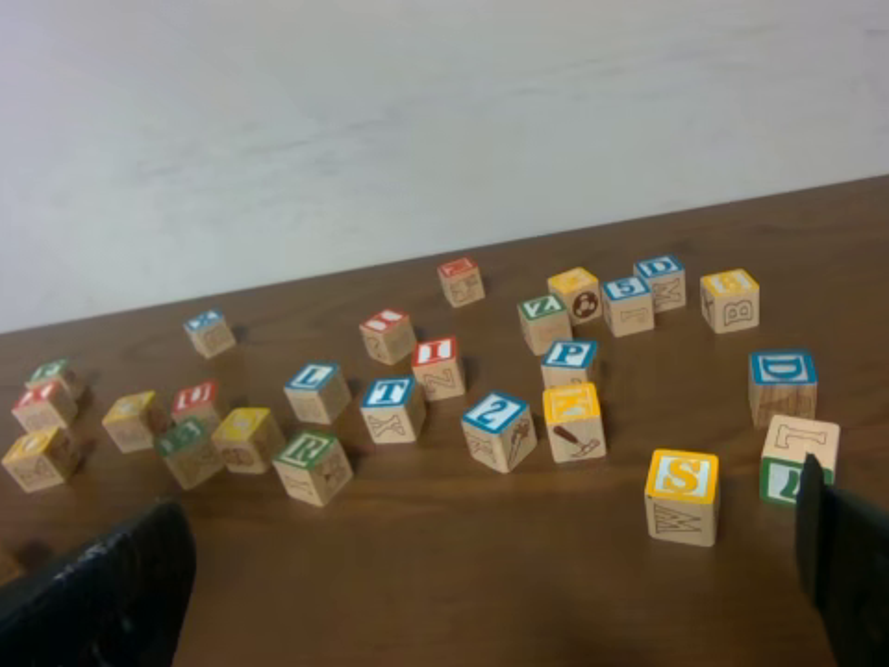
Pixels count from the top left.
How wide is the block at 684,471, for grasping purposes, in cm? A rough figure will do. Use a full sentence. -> For the block at 684,471, the width is 3 centimetres.
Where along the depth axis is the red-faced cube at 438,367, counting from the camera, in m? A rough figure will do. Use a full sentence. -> The estimated depth of the red-faced cube at 438,367 from the camera is 0.40 metres.
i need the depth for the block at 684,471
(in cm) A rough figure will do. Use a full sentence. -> From the viewpoint of this photo, the block at 684,471 is 28 centimetres away.
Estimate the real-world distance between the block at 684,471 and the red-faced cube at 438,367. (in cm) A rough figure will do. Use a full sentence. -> The estimated distance from the red-faced cube at 438,367 to the block at 684,471 is 18 centimetres.
